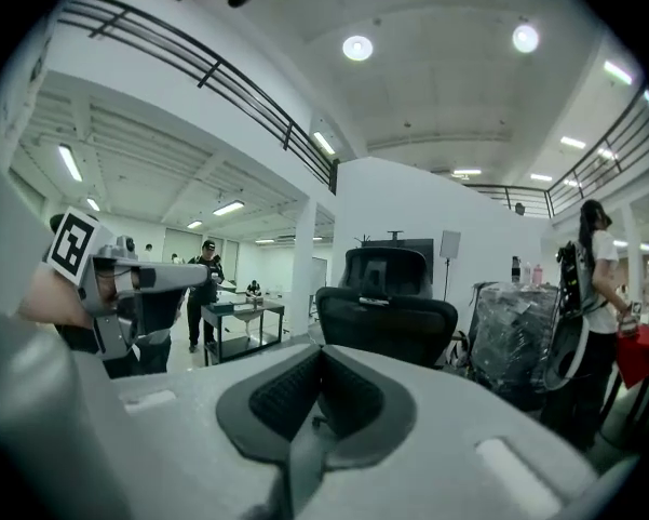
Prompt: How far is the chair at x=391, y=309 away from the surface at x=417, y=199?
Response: Straight line: 2.77 m.

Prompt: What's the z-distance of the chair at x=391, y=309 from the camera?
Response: It's about 0.47 m away.

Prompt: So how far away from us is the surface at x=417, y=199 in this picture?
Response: Roughly 2.52 m from the viewpoint.

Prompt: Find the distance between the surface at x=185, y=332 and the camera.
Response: Roughly 2.22 m from the viewpoint.

